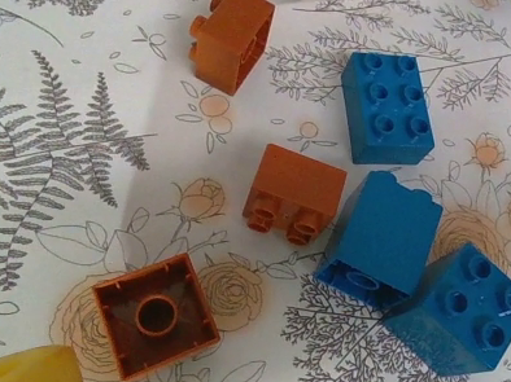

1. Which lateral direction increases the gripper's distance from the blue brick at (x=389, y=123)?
left
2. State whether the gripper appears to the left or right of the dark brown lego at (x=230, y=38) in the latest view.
right
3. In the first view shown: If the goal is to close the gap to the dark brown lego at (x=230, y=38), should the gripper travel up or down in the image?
up
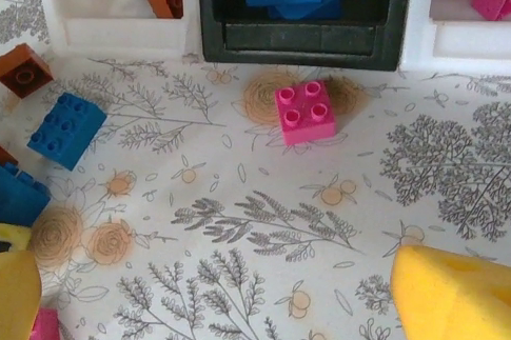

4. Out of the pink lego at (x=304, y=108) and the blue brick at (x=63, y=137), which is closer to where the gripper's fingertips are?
the pink lego
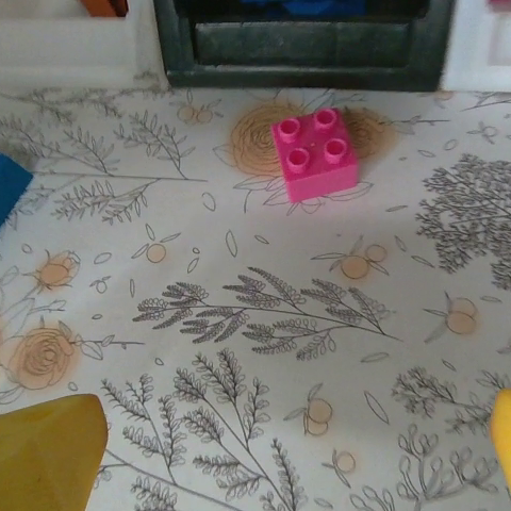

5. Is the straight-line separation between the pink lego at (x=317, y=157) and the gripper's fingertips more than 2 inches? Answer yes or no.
yes
